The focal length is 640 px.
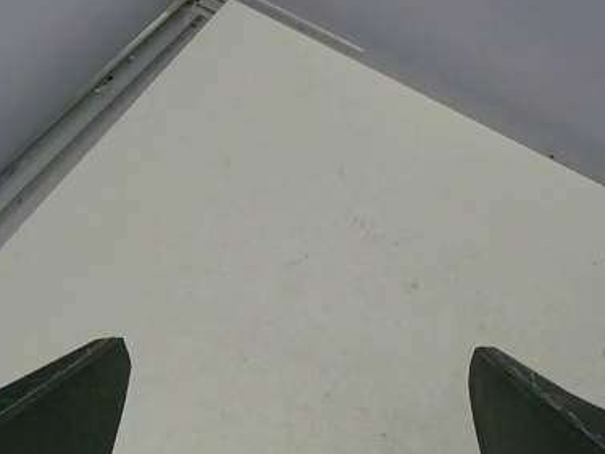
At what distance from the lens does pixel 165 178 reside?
521mm

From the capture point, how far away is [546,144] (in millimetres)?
752

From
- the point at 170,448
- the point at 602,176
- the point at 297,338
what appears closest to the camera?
the point at 170,448

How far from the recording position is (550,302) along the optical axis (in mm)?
573

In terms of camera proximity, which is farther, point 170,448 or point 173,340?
point 173,340

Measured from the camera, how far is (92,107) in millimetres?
571

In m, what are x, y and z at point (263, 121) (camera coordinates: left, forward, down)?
(0.036, 0.607, -0.097)

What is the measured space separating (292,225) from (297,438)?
0.187m

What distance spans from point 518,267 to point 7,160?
454 mm

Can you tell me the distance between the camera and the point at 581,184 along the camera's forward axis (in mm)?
716

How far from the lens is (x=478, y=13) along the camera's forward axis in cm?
69.4

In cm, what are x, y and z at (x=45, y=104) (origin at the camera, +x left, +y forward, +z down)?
(21.4, 54.3, -10.1)

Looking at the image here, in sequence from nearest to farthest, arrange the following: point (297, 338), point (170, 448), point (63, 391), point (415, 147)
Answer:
point (63, 391)
point (170, 448)
point (297, 338)
point (415, 147)

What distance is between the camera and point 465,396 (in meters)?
0.473

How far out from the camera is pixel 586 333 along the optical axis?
0.562 metres

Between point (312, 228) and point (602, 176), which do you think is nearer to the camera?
point (312, 228)

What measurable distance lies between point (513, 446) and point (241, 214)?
42.3 centimetres

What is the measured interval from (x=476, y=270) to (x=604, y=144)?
0.962 ft

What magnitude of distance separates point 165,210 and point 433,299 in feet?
0.755

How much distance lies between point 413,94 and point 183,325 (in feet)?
1.354

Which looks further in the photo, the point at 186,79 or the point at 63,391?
the point at 186,79

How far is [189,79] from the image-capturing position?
61.2 centimetres

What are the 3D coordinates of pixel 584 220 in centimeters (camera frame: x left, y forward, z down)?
(-30.3, 67.4, -0.7)
